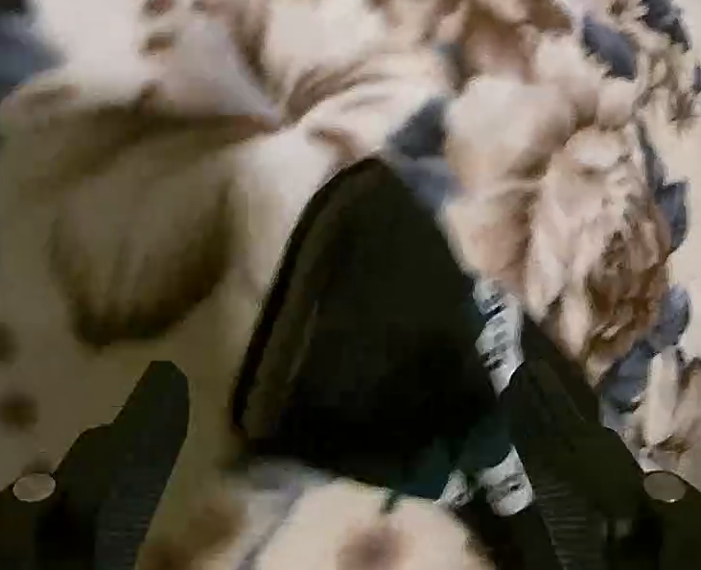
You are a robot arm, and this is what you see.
How far back from the lens is pixel (80, 415)? Answer in a sentence.
The depth at pixel (80, 415) is 157 mm.
How far back from the lens is pixel (685, 357)? Answer in a sentence.
The depth at pixel (685, 357) is 347 mm.
How far back from the lens is pixel (86, 225)? Answer in a sentence.
The depth at pixel (86, 225) is 159 mm.
How far back from the lens is pixel (53, 422)? Answer in a sentence.
The depth at pixel (53, 422) is 153 mm.
How far back from the lens is pixel (564, 304)? Answer in a sentence.
The depth at pixel (564, 304) is 271 mm.
How far back from the lens is pixel (292, 506)? Answer in a sentence.
The depth at pixel (292, 506) is 191 mm.
Would you say pixel (272, 166) sits under 90 mm away from the camera? Answer yes or no.
no
Report the point-to-point distance between pixel (86, 225) and pixel (685, 357). Answer in a sentence.
A string stretched from pixel (86, 225) to pixel (685, 357) would measure 359 mm.
